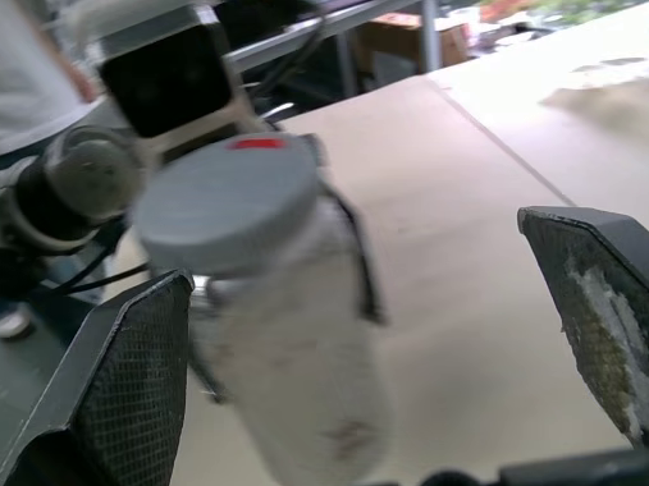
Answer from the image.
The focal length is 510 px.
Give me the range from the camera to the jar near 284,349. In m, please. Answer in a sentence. The camera is separated from the jar near 284,349 by 0.129 metres.
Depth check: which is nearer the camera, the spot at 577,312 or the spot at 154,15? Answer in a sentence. In the comparison between the spot at 577,312 and the spot at 154,15, the closer to the camera is the spot at 577,312.
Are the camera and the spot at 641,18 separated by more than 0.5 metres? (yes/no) yes
